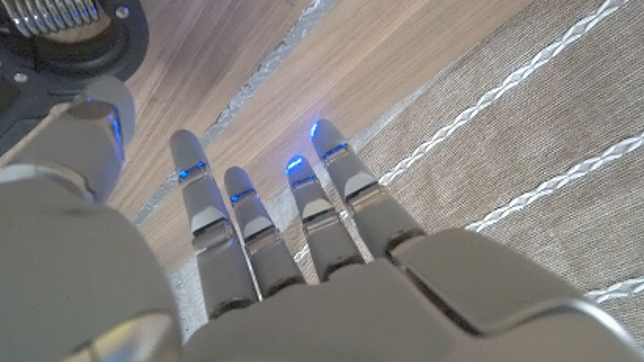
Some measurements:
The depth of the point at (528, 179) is 15.8 in.
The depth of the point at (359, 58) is 12.3 in.
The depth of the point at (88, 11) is 5.1 in.
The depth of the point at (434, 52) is 15.1 in.
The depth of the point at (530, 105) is 15.6 in.
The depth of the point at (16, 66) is 4.9 in.
